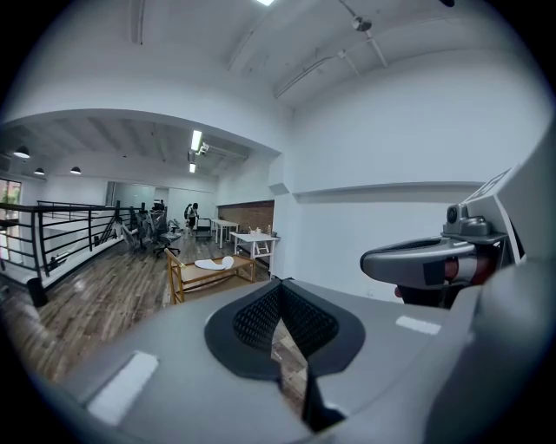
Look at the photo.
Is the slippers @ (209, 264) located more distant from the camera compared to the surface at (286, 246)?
no
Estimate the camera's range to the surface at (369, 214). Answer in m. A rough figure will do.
1.23 metres
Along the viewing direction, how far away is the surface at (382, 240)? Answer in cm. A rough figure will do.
111 centimetres
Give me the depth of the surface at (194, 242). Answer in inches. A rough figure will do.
155 inches
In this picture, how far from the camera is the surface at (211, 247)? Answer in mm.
3702 millimetres
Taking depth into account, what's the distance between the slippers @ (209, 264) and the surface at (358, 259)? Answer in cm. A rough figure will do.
147 centimetres
